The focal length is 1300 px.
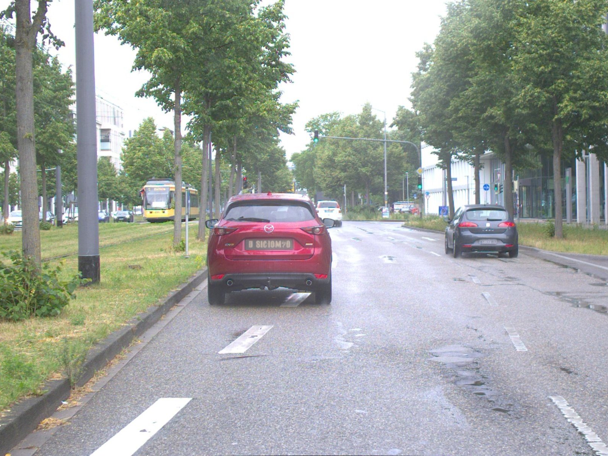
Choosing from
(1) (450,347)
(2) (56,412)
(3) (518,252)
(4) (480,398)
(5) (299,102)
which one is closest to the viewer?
(2) (56,412)

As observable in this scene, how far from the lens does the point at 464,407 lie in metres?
9.51

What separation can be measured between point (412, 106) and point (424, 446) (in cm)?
6956

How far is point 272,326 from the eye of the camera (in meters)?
15.8

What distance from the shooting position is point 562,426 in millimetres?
8836

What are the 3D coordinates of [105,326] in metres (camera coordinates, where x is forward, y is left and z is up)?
(14.03, 2.14, -1.05)

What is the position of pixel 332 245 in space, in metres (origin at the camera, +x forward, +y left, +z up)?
(18.39, -0.40, -0.25)

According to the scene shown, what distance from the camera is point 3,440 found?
7558 millimetres

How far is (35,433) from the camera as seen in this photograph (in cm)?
843

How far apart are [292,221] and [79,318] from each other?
4302 mm

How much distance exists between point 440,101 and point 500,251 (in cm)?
3419

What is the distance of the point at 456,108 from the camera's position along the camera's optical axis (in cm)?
5528

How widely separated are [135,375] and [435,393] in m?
2.78

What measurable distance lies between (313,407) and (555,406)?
180 centimetres

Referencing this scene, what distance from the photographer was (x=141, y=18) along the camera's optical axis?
110 ft

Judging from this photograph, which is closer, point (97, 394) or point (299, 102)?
point (97, 394)

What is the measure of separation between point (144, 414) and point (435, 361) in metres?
3.86

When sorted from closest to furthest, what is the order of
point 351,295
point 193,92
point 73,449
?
point 73,449 < point 351,295 < point 193,92

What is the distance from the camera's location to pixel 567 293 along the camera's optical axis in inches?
867

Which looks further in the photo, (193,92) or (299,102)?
(299,102)

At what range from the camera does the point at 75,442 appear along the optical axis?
833 cm

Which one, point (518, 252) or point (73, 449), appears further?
point (518, 252)

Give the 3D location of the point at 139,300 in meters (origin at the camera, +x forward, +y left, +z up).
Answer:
(17.86, 2.26, -0.99)
